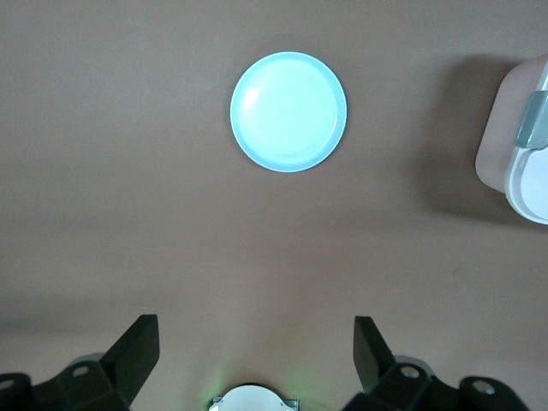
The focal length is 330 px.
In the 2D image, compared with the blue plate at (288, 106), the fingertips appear lower.
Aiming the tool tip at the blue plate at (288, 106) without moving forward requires 2.8 cm right and 19.5 cm up.
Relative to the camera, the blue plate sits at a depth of 53.9 cm.
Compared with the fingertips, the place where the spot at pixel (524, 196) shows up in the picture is higher.
